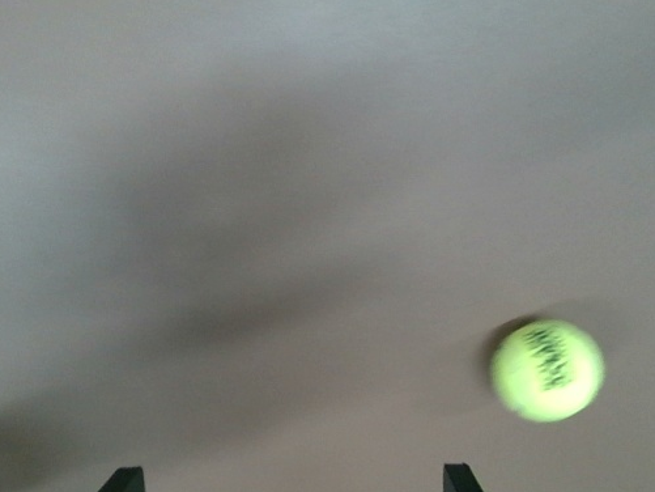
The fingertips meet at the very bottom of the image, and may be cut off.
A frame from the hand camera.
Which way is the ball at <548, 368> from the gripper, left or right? Right
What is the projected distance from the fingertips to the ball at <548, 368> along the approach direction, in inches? Roughly 6.8 in
